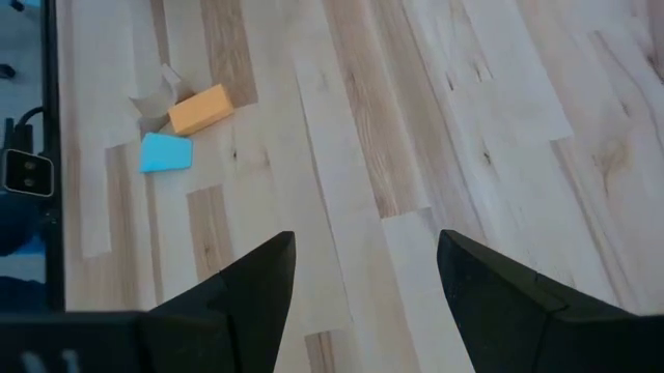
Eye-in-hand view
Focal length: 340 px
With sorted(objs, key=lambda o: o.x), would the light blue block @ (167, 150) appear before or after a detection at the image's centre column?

Before

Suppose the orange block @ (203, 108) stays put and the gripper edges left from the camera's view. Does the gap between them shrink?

Yes

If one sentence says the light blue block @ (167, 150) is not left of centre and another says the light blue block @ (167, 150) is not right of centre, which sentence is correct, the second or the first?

The second

